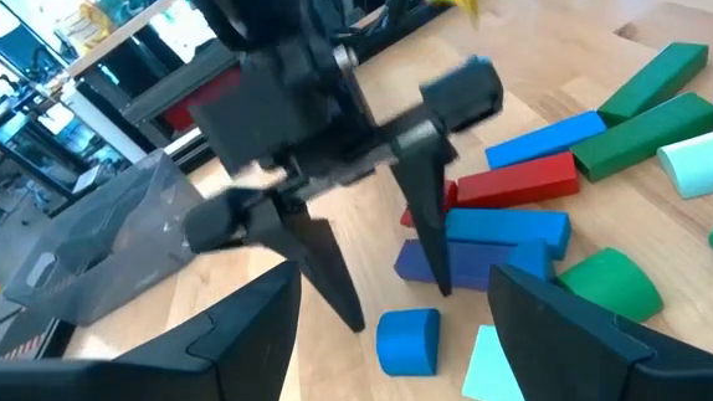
distance the surface at (90,111) and the surface at (9,325)
~5.7 ft
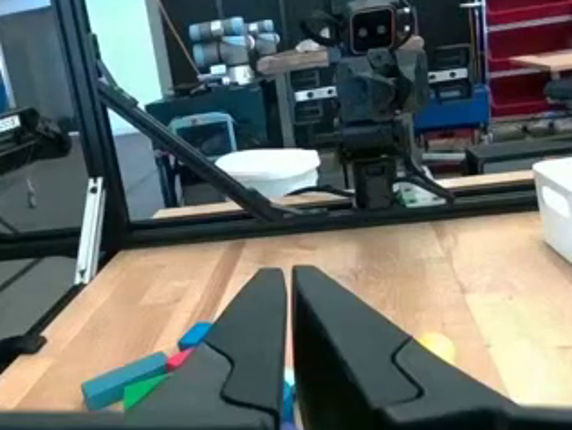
distance the surface at (101,362) and the surface at (98,250)
~0.8 ft
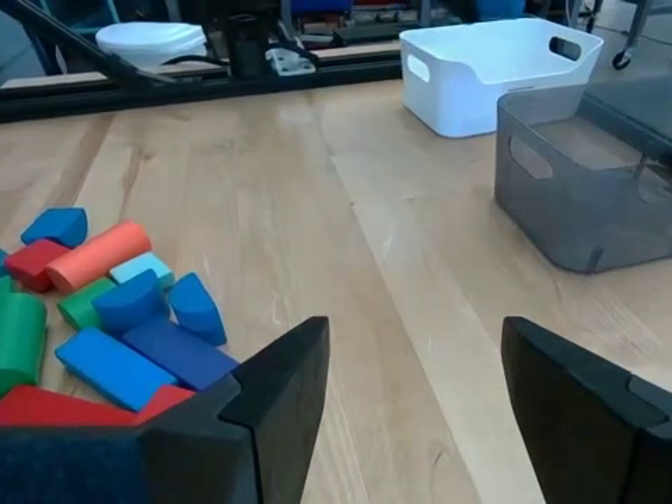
distance the surface at (525,303) and the surface at (181,44)
~5.9 ft
